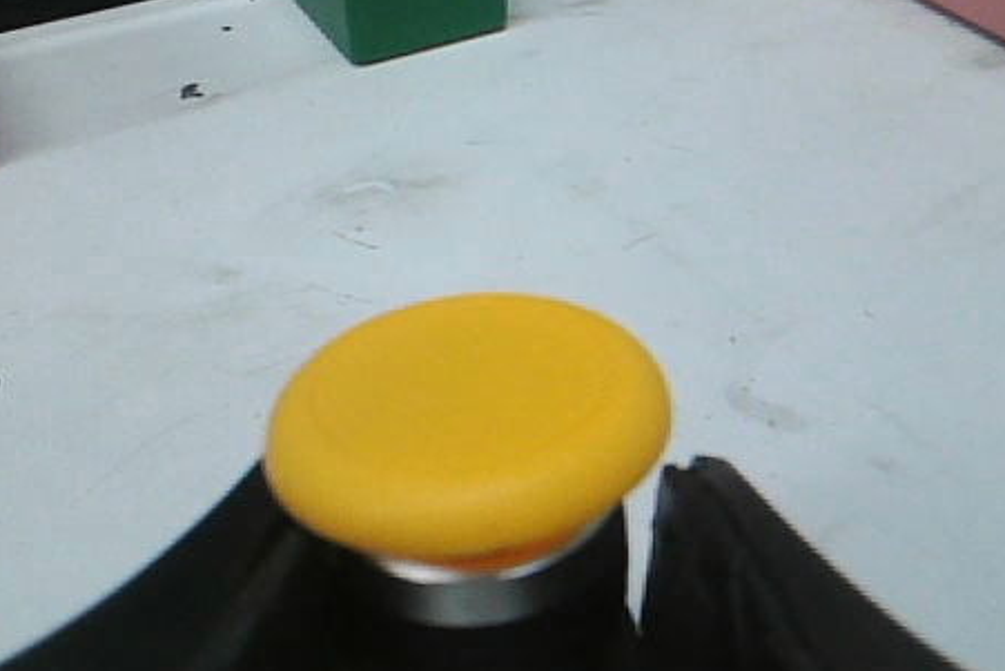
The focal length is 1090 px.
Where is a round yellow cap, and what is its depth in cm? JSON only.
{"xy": [466, 429], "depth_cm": 9.8}
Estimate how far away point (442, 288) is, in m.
0.234
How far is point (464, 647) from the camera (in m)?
0.098
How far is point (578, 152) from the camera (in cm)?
27.5
